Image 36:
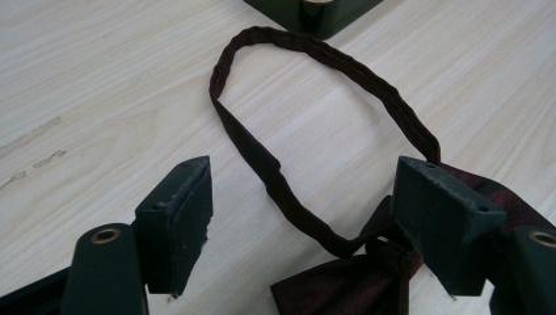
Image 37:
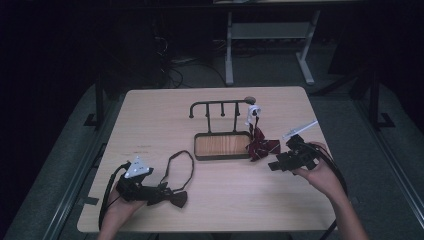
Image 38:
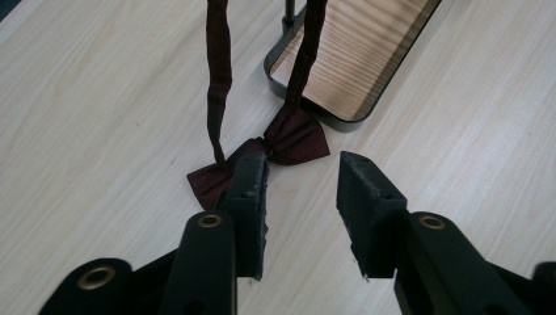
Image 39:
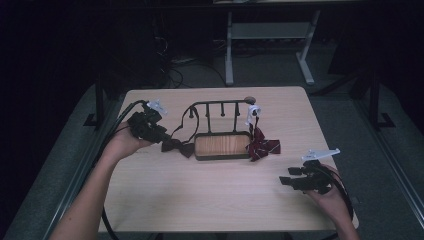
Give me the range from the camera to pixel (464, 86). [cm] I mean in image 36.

Approximately 18.8cm.

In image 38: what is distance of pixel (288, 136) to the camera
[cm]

The depth is 24.1cm.

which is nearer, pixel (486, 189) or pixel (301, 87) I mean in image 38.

Pixel (301, 87), I think.

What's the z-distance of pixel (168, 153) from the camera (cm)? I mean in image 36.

Pixel (168, 153) sits about 16.7cm away.

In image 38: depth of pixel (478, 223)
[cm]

The camera is 22.9cm from pixel (478, 223).

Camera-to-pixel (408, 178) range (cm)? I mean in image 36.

It's 9.0cm away.

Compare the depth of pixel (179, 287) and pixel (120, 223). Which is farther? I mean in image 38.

Pixel (120, 223) lies farther out.

